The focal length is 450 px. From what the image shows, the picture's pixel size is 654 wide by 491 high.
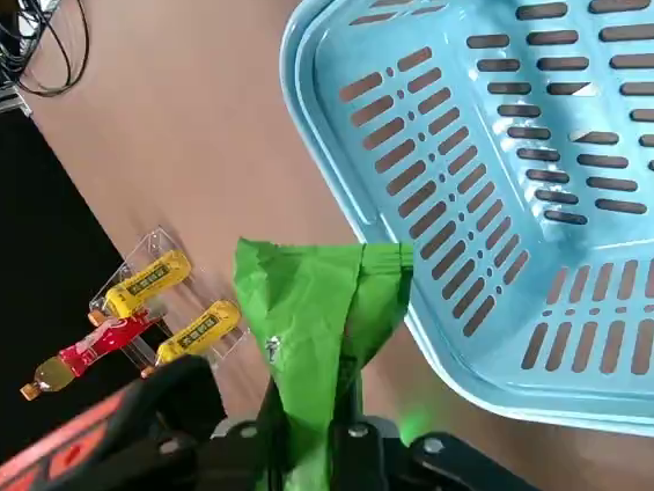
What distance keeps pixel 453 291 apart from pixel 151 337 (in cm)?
90.4

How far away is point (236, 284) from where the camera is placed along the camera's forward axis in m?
0.144

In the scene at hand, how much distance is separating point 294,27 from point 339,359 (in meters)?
0.218

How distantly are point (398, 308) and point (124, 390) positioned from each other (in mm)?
167

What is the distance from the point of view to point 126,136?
0.889 m

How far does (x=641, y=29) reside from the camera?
0.999 feet

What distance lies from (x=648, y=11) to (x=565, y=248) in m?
0.208

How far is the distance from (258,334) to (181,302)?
3.628 feet

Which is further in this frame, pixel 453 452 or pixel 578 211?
pixel 578 211

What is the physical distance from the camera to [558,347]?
342 mm

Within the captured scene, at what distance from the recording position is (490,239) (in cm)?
40.1

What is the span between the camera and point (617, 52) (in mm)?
320

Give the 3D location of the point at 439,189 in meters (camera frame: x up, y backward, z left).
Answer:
(0.047, -0.368, -0.093)

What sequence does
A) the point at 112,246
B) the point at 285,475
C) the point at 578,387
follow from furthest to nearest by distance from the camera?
the point at 112,246, the point at 578,387, the point at 285,475

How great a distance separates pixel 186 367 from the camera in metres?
0.239

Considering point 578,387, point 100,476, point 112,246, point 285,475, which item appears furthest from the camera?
point 112,246

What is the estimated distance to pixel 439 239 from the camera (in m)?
0.361

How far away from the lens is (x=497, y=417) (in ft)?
2.067

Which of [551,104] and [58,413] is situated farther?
[58,413]

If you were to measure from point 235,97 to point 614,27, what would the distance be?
0.460 metres

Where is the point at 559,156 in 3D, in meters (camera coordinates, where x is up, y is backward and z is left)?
(0.078, -0.386, -0.206)

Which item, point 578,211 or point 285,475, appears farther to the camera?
point 578,211

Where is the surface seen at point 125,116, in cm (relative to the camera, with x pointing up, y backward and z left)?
(24.5, -85.0, 38.0)
